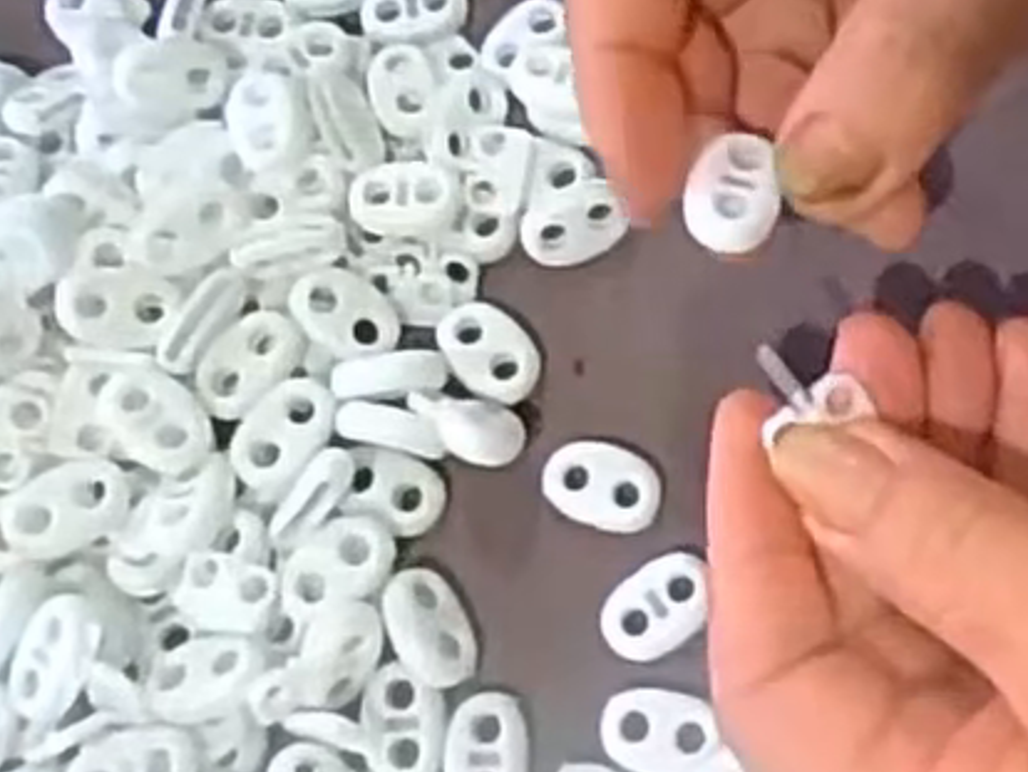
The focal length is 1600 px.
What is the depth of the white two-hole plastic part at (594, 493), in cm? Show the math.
Endpoints: (540, 486), (662, 486)
Real size ≈ 2.3 cm
Size in pixels = 662 − 540 = 122 px
Depth = focal length × real size / size in pixels = 1600 × 2.3 / 122 = 30.2 cm
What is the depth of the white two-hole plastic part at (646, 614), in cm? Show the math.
Endpoints: (655, 557), (654, 663)
Real size ≈ 1.9 cm
Size in pixels = √((655 − 654)² + (663 − 557)²) = 106 px
Depth = focal length × real size / size in pixels = 1600 × 1.9 / 106 = 28.7 cm
